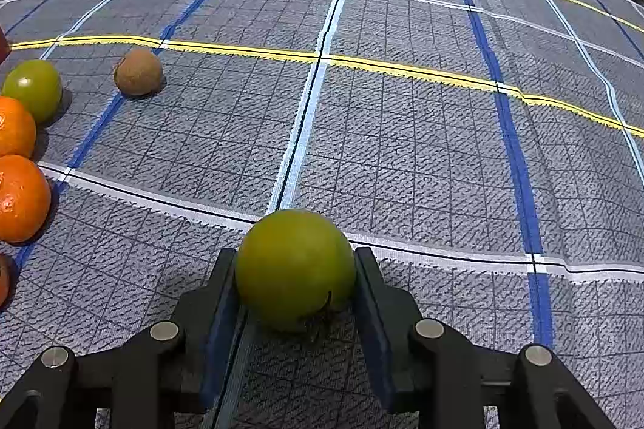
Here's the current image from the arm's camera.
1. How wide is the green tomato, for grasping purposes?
approx. 3.4 centimetres
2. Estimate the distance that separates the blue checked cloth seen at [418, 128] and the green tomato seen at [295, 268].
approx. 10.7 centimetres
